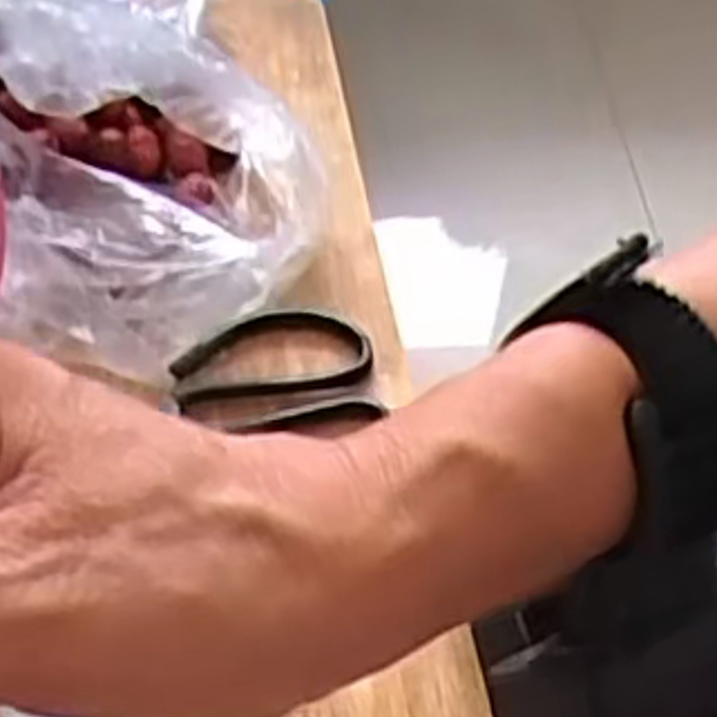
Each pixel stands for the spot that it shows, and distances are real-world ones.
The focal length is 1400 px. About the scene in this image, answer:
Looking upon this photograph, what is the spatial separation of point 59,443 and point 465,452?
0.230 ft

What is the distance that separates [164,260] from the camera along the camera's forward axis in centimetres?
55.1

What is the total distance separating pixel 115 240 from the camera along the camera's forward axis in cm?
54.9

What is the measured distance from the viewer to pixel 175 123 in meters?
0.61

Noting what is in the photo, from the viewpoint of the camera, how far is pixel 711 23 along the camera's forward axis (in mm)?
1644

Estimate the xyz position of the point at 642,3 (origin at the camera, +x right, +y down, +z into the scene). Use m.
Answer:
(0.321, -0.401, 1.567)

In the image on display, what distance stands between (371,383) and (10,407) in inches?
14.12

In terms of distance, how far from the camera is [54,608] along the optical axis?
199mm

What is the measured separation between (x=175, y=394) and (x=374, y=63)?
89.2 centimetres

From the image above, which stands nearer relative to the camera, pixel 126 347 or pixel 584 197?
pixel 126 347

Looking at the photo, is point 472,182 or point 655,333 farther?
point 472,182

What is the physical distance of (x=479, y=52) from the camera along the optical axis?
145.5 cm

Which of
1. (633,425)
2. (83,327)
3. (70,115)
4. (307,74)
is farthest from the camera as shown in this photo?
(307,74)

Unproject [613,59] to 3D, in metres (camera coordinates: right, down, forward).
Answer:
(0.287, -0.338, 1.566)

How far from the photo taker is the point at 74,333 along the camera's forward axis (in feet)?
1.77

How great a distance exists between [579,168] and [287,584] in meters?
1.45

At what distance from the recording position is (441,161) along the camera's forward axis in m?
1.53

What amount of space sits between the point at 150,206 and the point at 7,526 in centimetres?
36.7

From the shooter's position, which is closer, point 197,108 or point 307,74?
point 197,108

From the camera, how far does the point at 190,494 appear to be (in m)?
0.22

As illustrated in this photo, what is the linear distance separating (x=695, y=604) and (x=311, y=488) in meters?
0.10

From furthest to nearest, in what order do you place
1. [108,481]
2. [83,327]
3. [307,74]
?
1. [307,74]
2. [83,327]
3. [108,481]

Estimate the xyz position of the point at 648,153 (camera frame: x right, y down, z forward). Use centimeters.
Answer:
(34.5, -24.5, 165.8)
